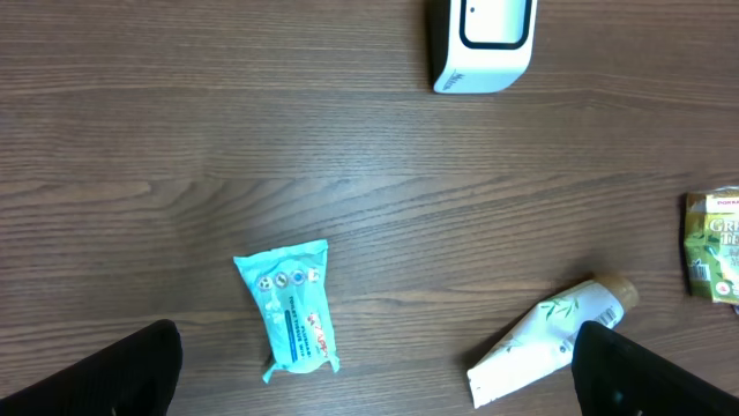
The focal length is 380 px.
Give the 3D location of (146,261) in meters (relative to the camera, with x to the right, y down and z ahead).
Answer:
(-0.209, 0.049, 0.344)

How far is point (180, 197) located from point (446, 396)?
340 mm

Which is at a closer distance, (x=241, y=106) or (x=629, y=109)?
(x=241, y=106)

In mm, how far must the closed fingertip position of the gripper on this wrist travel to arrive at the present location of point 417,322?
317

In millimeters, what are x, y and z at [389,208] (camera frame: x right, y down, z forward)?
(18, -1, 395)

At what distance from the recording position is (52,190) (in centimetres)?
33.1

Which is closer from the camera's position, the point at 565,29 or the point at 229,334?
the point at 229,334

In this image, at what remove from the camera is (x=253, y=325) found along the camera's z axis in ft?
1.187

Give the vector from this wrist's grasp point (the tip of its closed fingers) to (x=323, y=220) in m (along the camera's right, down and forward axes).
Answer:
(-0.048, -0.023, 0.285)

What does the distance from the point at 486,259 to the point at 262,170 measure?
10.14 inches

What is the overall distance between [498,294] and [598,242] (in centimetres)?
14.7

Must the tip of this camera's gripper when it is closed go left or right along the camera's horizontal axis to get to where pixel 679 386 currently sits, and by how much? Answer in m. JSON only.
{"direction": "right", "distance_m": 0.054}

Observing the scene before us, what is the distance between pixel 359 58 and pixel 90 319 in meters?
0.357

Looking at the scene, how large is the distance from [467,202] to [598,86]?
0.230 metres

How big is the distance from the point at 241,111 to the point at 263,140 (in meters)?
0.035

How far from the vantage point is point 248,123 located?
14.50 inches

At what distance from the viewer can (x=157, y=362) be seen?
0.087m

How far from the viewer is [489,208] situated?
1.377 feet

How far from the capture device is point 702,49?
1.621ft

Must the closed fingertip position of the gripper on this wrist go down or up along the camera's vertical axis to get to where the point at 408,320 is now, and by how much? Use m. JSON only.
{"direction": "down", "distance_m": 0.084}

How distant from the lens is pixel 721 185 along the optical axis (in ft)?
1.616

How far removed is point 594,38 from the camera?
45.8cm

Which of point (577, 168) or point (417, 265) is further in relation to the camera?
point (577, 168)

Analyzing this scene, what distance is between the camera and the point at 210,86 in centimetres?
36.2

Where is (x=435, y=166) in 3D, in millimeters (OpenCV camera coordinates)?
(69, -46, 408)
